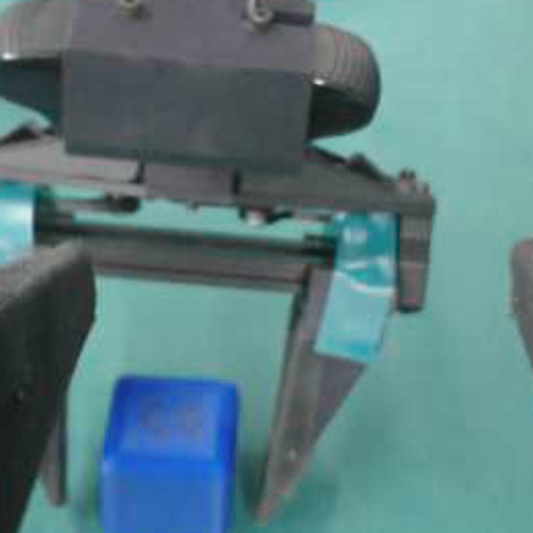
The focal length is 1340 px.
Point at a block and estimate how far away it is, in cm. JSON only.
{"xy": [173, 460], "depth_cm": 38.8}
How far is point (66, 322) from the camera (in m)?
0.148
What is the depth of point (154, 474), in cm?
38.9
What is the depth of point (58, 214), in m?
0.367
